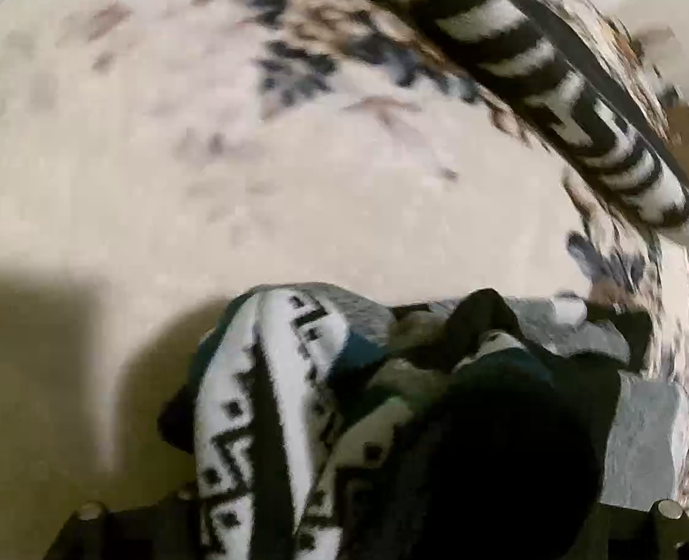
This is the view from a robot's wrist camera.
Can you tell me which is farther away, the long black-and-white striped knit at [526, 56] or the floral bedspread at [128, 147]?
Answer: The long black-and-white striped knit.
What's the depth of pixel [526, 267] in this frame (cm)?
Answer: Pixel [526, 267] sits about 19.9 cm away.
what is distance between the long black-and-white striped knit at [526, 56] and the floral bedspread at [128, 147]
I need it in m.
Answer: About 0.220 m.
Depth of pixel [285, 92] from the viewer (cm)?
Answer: Depth: 15.4 cm.
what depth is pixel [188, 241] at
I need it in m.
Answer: Pixel [188, 241] sits about 0.124 m away.
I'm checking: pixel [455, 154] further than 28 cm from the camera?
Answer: no
